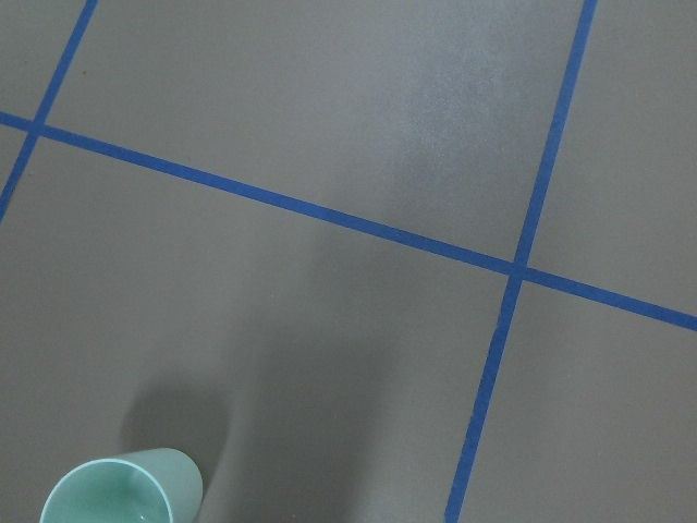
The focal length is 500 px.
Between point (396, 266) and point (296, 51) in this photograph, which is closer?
point (396, 266)

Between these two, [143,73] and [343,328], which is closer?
[343,328]

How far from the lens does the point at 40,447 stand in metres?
0.371

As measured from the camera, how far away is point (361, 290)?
1.238 ft

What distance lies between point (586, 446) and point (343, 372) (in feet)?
0.583

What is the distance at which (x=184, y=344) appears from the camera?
1.238 feet

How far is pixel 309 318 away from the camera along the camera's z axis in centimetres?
37.6

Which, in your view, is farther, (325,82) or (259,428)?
(325,82)

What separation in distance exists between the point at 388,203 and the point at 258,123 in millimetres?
123

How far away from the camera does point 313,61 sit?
410 millimetres

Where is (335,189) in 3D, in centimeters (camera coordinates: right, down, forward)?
(-1.0, -5.5, 39.1)

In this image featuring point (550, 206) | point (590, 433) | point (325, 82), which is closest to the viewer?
point (590, 433)

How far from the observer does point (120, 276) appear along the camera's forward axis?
0.389 meters

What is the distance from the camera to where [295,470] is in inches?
14.11

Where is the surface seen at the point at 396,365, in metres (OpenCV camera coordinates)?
(0.035, 0.077, 0.367)

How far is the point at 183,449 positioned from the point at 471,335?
22.5cm

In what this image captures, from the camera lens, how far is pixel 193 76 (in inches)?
16.28

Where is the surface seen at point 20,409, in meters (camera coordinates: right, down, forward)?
(-0.247, 0.112, 0.376)

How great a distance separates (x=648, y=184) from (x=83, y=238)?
1.436ft

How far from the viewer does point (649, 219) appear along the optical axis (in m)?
0.374

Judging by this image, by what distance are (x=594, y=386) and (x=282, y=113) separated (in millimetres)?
311

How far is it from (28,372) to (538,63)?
18.20 inches

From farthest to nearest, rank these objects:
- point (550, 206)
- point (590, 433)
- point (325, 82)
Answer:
point (325, 82)
point (550, 206)
point (590, 433)
